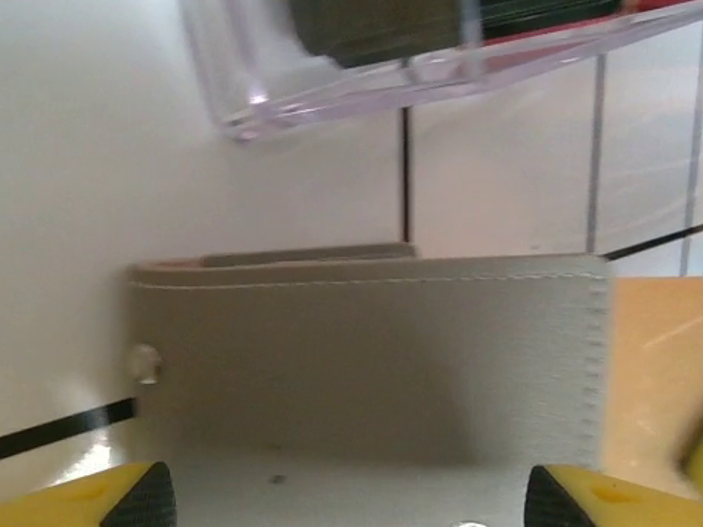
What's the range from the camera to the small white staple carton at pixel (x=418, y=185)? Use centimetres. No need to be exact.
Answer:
I can't answer that: there isn't a small white staple carton in the photo.
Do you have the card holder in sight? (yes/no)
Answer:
Yes
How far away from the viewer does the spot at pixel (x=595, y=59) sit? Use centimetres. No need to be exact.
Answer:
About 20 cm.
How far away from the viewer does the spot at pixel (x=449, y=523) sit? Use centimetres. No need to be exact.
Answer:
About 10 cm from the camera.
